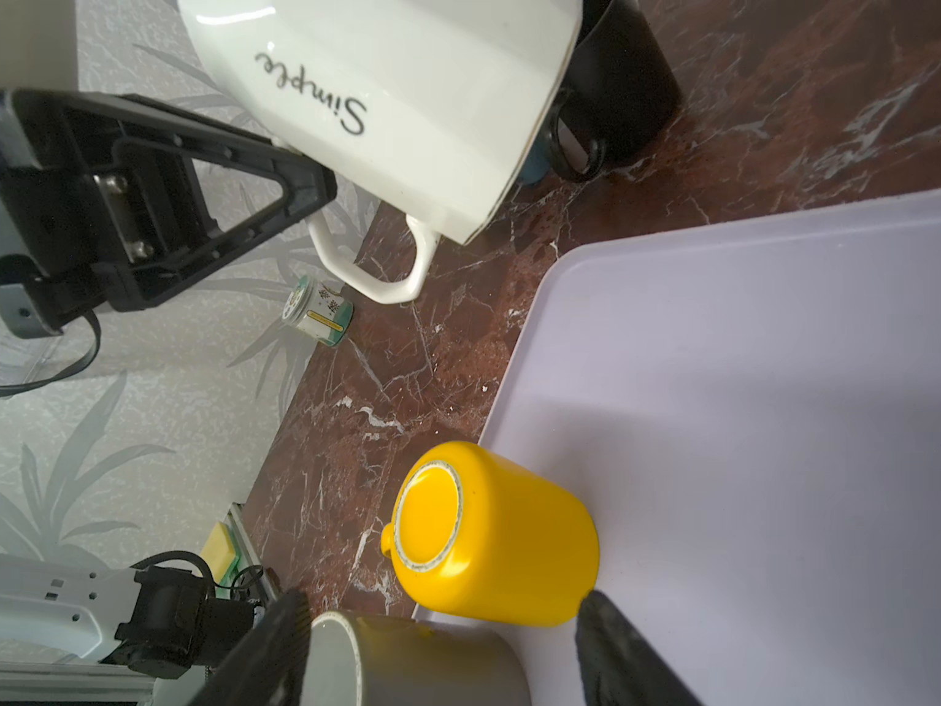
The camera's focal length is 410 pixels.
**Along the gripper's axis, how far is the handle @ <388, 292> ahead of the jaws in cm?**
About 11.3 centimeters, forward only.

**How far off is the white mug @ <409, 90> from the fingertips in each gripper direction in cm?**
The white mug @ <409, 90> is 0.6 centimeters to the left, 10.1 centimeters up and 7.9 centimeters forward.

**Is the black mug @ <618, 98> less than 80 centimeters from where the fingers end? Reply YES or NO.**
YES

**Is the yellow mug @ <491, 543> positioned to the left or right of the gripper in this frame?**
Right, I think.

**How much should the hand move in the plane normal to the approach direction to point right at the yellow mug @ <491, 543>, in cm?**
The in-plane displacement from the gripper axis to the yellow mug @ <491, 543> amounts to 2.6 centimeters to the right and 6.1 centimeters down.

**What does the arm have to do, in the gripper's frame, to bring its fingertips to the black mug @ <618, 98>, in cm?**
In the end effector's own frame, reaching the black mug @ <618, 98> takes a move of 14.2 centimeters to the right, 11.9 centimeters up and 30.5 centimeters forward.

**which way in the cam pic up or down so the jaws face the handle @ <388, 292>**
Needs to go up.

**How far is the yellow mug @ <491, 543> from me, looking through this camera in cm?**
Approximately 18.7 centimeters.

